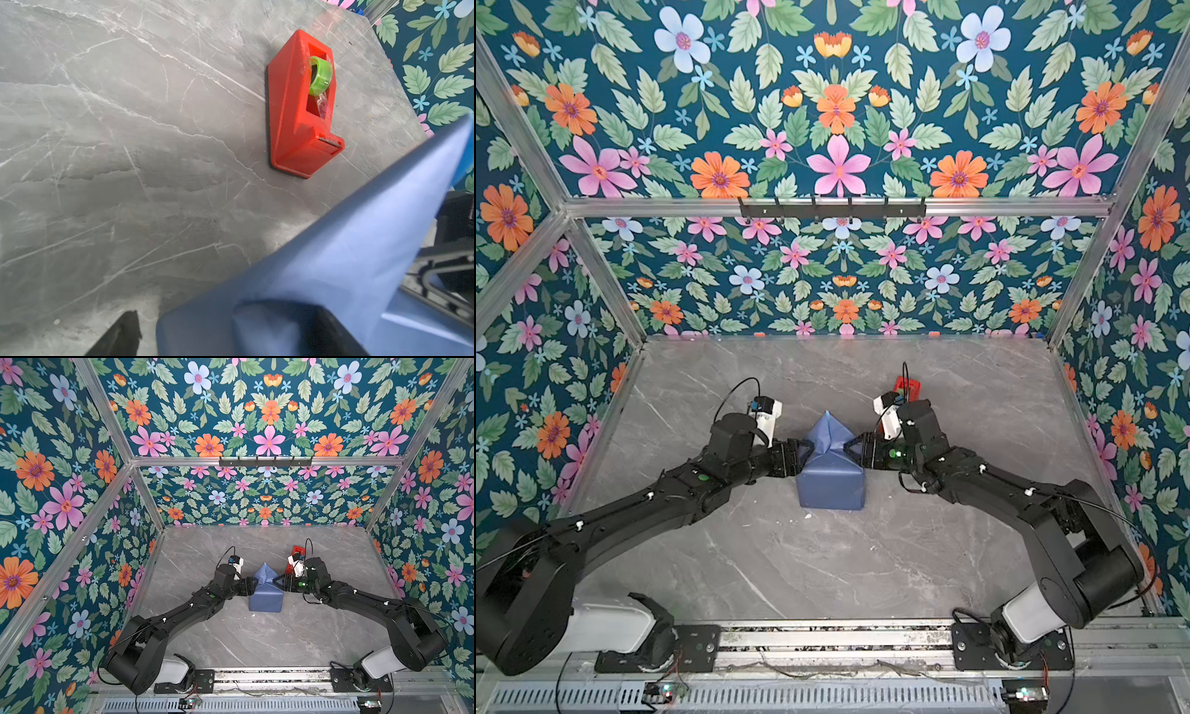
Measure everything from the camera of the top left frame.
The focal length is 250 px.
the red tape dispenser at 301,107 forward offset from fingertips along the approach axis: 0.216m
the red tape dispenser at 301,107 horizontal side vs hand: Right
